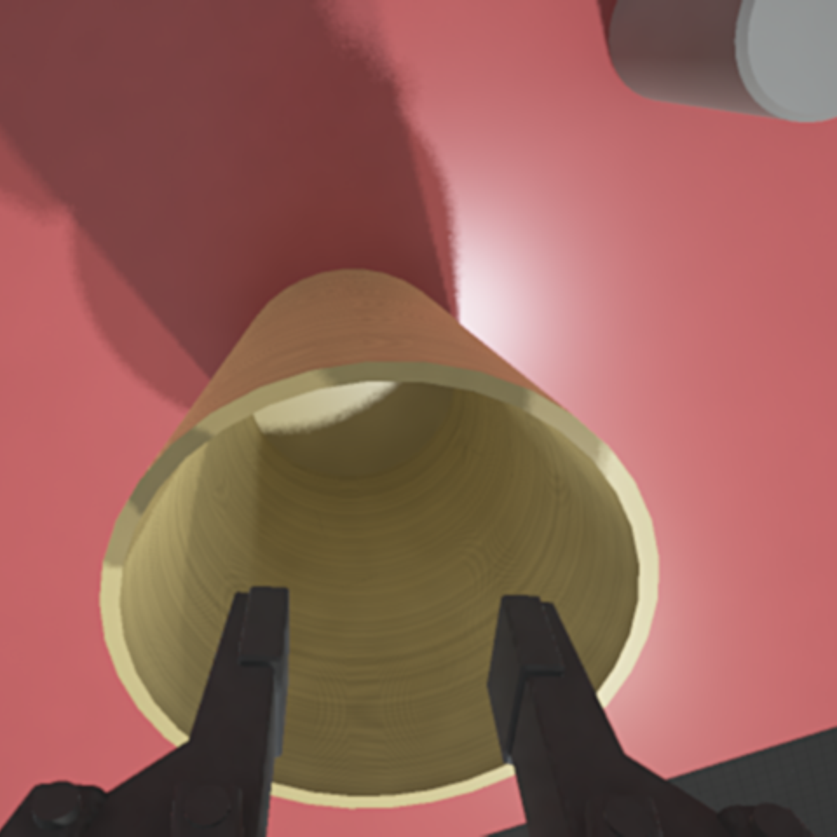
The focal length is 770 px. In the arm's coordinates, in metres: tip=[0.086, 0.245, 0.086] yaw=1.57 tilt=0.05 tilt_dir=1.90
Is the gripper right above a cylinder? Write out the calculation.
Cylinder: at (757, 54)
Going straight down, the gripper lands at: (352, 370)
Gap right in the image ≈ 0.060 m
Gap up in the image ≈ 0.081 m
Image right, in the arm's axes = (cos(yaw), sin(yaw)) = (cos(1.57), sin(1.57)) = (0.001, 1.000)
Image up, in the arm's axes = (-sin(yaw), cos(yaw)) = (-1.000, 0.001)
Move = gap right × image right + gap up × image up = 0.060 × (0.001, 1.000) + 0.081 × (-1.000, 0.001) = (-0.081, 0.060) m
Goal = tip + move = (0.086, 0.245) + (-0.081, 0.060) = (0.005, 0.305) m
Length of the move = √((-0.081)² + 0.060²) = 0.101 m
Lined up (within 0.02 m)? 0.101 ≥ 0.02, so no
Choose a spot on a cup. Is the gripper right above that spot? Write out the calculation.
Cup: at (374, 539)
Going straight down, the gripper lands at: (352, 370)
Gap right in the image ≈ 0.006 m
Gap up in the image ≈ -0.036 m
Image right, in the arm's axes = (cos(yaw), sin(yaw)) = (cos(1.57), sin(1.57)) = (0.001, 1.000)
Image up, in the arm's axes = (-sin(yaw), cos(yaw)) = (-1.000, 0.001)
Move = gap right × image right + gap up × image up = 0.006 × (0.001, 1.000) + (-0.036) × (-1.000, 0.001) = (0.036, 0.006) m
Goal = tip + move = (0.086, 0.245) + (0.036, 0.006) = (0.122, 0.251) m
Length of the move = √(0.036² + 0.006²) = 0.036 m
Lined up (within 0.02 m)? 0.036 ≥ 0.02, so no
